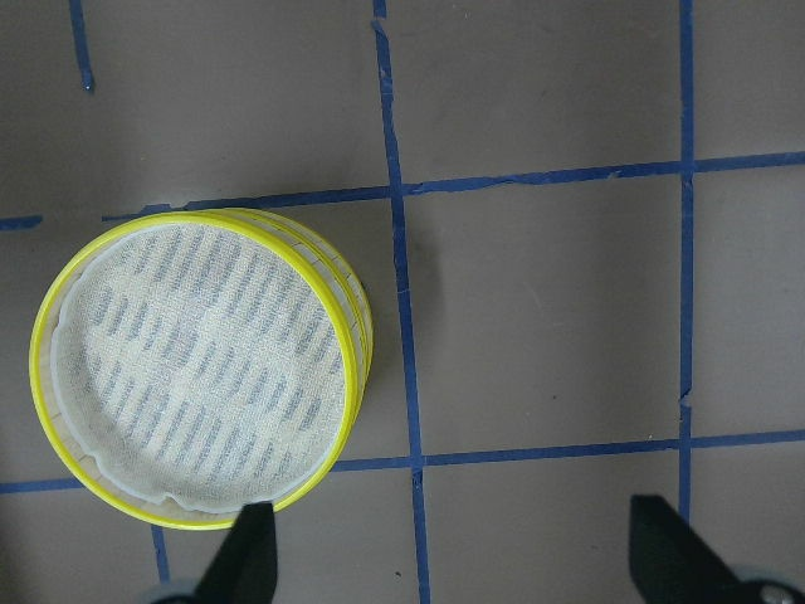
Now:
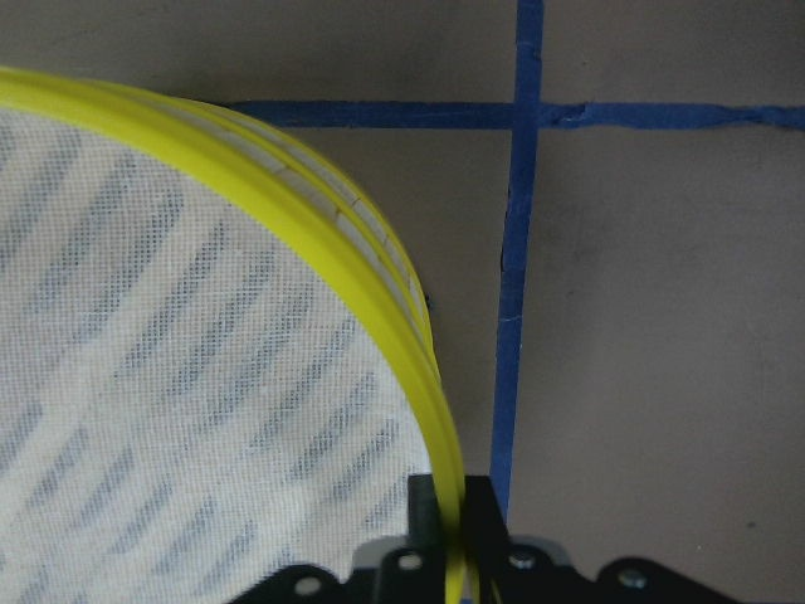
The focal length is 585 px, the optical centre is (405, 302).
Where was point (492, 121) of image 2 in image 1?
[380, 194]
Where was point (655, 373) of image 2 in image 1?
[482, 313]
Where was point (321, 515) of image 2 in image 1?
[307, 371]
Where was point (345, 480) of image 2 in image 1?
[316, 353]
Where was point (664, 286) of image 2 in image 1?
[478, 267]
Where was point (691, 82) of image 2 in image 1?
[471, 168]
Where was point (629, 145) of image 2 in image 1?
[447, 199]
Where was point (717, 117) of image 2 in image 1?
[487, 182]
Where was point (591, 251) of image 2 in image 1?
[438, 252]
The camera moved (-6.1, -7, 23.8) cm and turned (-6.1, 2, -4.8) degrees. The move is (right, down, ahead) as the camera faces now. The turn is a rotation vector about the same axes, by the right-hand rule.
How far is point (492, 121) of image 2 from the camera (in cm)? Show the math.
Match in image 1: (380, 194)
Lens distortion: small
Without the rotation = (380, 194) rotated by (6.1, -2, 4.8) degrees = (371, 125)
Parallax in x = 371 - 492 = -121 px
Pixels from centre = 371 - 405 = -34 px
Depth = (focal length * move right - pixels from centre * move ahead) / parallax = (585 * (-6.1) - (-34) * 23.8) / (-121) = (-3568.5 - (-809.2)) / (-121) = -2759.3 / (-121) = 22.8 cm
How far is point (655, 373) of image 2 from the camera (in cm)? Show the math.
Match in image 1: (482, 313)
Lens distortion: small
Without the rotation = (482, 313) rotated by (6.1, -2, 4.8) degrees = (463, 256)
Parallax in x = 463 - 655 = -192 px
Pixels from centre = 463 - 405 = 58 px
Depth = (focal length * move right - pixels from centre * move ahead) / parallax = (585 * (-6.1) - 58 * 23.8) / (-192) = (-3568.5 - 1380.4) / (-192) = -4948.9 / (-192) = 25.8 cm
